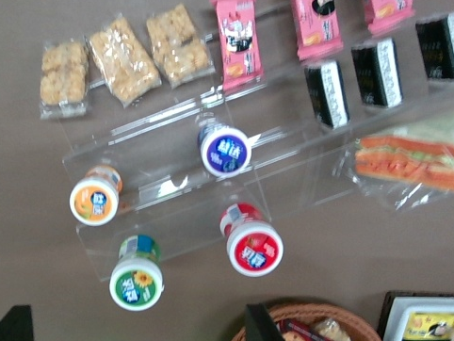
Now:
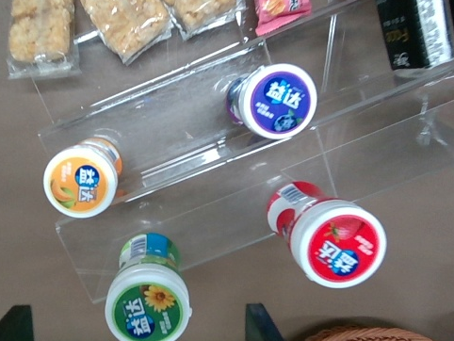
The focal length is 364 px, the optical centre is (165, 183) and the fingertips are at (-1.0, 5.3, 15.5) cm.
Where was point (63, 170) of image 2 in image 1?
[83, 194]
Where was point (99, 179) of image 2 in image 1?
[106, 200]
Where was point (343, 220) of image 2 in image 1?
[255, 235]
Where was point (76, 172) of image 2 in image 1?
[91, 196]
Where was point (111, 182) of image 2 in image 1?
[114, 202]
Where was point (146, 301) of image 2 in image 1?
[135, 280]
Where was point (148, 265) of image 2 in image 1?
[137, 258]
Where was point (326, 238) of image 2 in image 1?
[245, 245]
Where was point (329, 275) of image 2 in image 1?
[248, 268]
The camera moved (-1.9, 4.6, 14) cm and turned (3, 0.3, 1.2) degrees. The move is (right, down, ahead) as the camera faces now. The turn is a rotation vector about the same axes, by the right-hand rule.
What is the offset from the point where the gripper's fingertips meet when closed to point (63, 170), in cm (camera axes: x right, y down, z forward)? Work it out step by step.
Match in image 1: (83, 194)
Lens distortion: small
Corrected for the turn = (83, 194) rotated by (-3, -0.3, -1.2) degrees = (81, 215)
Shift in y = 215 - 170 = 45 px
Pixels from centre = 215 - 183 = 32 px
Depth = (focal length * move down - pixels from centre * move ahead) / shift = (364 * 4.6 - 32 * 14) / 45 = (1674.4 - 448) / 45 = 1226.4 / 45 = 27.3 cm
Right of the camera = (x - centre x) * depth / focal length = (63 - 165) * 27.3 / 364 = -7.6 cm
Down from the camera = (y - centre y) * depth / focal length = (170 - 183) * 27.3 / 364 = -1.0 cm
Offset = (right, down, depth) - fingertips = (-7.6, -1.0, 27.3) - (-1.0, 5.3, 15.5) = (-6.6, -6.3, 11.8) cm
If I closed now, would that point be between the fingertips? no
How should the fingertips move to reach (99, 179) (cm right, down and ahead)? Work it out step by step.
Match in image 1: (106, 200)
Lens distortion: small
Corrected for the turn = (106, 200) rotated by (-3, -0.3, -1.2) degrees = (104, 220)
Shift in y = 220 - 179 = 41 px
Pixels from centre = 220 - 183 = 37 px
Depth = (focal length * move down - pixels from centre * move ahead) / shift = (364 * 4.6 - 37 * 14) / 41 = (1674.4 - 518) / 41 = 1156.4 / 41 = 28.2 cm
Right of the camera = (x - centre x) * depth / focal length = (99 - 165) * 28.2 / 364 = -5.1 cm
Down from the camera = (y - centre y) * depth / focal length = (179 - 183) * 28.2 / 364 = -0.3 cm
Offset = (right, down, depth) - fingertips = (-5.1, -0.3, 28.2) - (-1.0, 5.3, 15.5) = (-4.1, -5.6, 12.7) cm
If I closed now, would that point be between the fingertips? no
